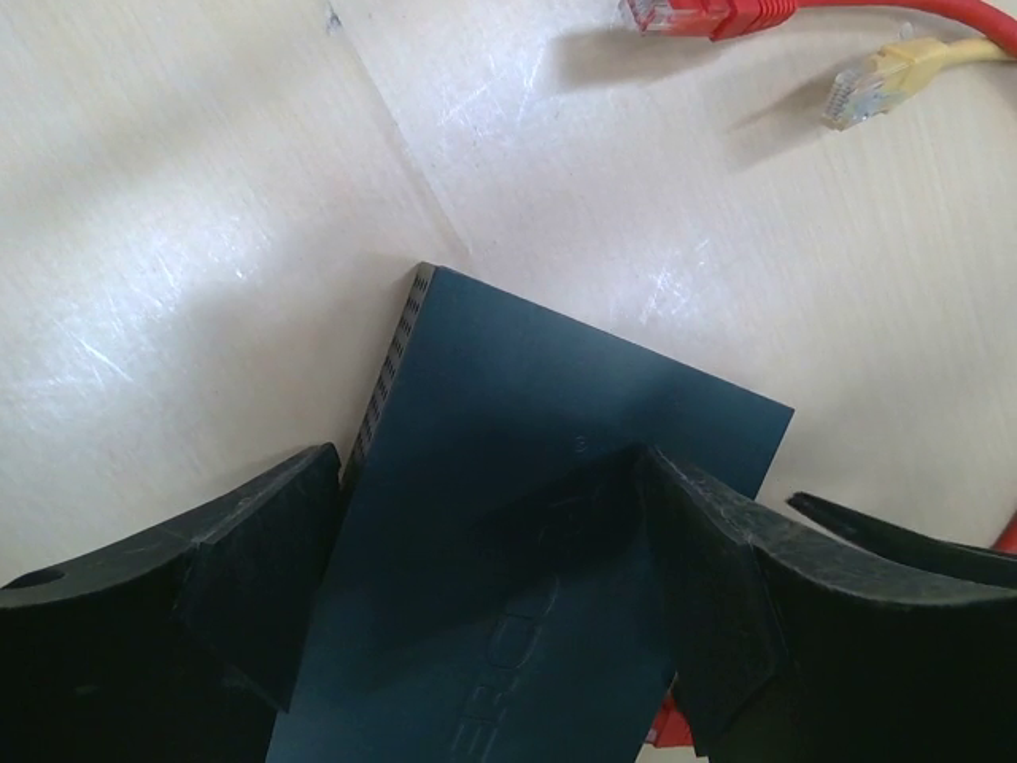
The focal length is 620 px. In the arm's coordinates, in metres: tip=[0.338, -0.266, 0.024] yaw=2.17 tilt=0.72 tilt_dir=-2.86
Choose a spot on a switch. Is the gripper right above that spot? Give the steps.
Switch: pixel (556, 429)
Spot straight below the gripper: (488, 458)
Gap right in the picture ≈ 0.014 m
Gap up in the picture ≈ 0.008 m
Picture right, in the arm's axes = (cos(yaw), sin(yaw)) = (cos(2.17), sin(2.17)) = (-0.564, 0.826)
Picture up, in the arm's axes = (-sin(yaw), cos(yaw)) = (-0.826, -0.564)
Move = gap right · picture right + gap up · picture up = 0.014 · (-0.564, 0.826) + 0.008 · (-0.826, -0.564) = (-0.015, 0.007) m
Target = tip + move = (0.338, -0.266) + (-0.015, 0.007) = (0.323, -0.259) m
Length of the move = √((-0.015)² + 0.007²) = 0.017 m
Lined up (within 0.02 m)? 0.017 < 0.02, so yes
